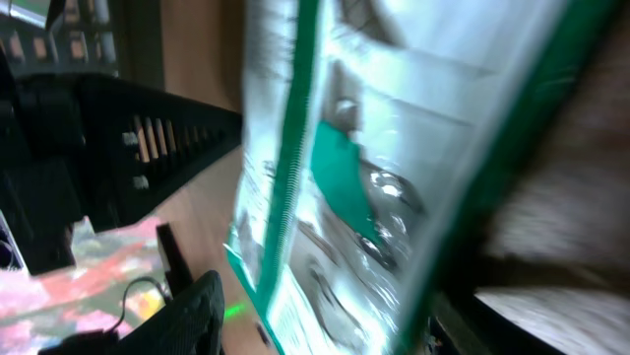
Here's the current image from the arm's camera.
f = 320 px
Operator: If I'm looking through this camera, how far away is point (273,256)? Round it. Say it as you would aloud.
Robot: Eighteen centimetres.
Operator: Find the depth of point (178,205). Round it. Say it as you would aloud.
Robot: Thirty-eight centimetres.
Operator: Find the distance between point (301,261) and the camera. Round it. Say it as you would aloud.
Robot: Fifteen centimetres.
